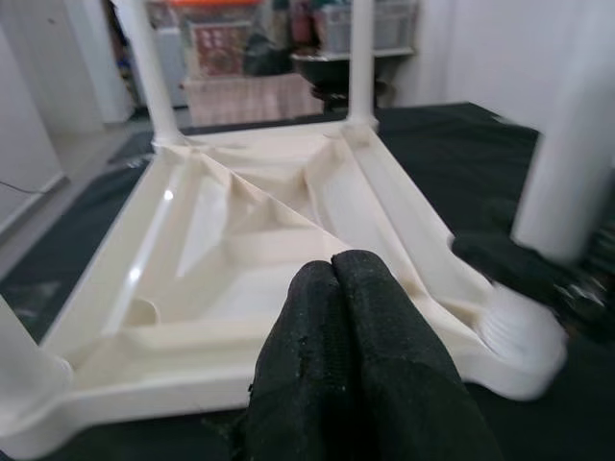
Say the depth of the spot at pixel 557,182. 20.4 centimetres, roughly.
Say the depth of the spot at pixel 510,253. 22.9 centimetres, roughly.
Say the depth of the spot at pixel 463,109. 89.8 centimetres, roughly.
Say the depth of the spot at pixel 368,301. 7.3 centimetres, roughly.
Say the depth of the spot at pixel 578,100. 18.4 centimetres, roughly.
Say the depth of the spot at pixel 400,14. 120.9 centimetres, roughly.
